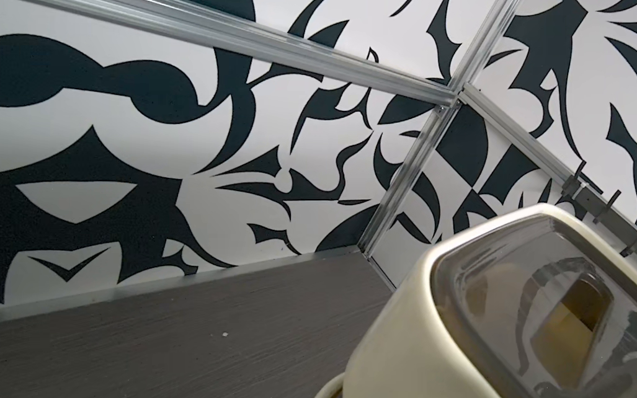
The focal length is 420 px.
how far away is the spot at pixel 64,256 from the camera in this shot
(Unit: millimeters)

672 mm

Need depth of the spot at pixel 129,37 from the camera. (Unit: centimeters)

54.1 cm

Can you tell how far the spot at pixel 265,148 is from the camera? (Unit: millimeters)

743 mm

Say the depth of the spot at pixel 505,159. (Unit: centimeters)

81.8 cm

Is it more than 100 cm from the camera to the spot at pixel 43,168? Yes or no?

no

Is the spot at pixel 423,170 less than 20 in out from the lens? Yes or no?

no

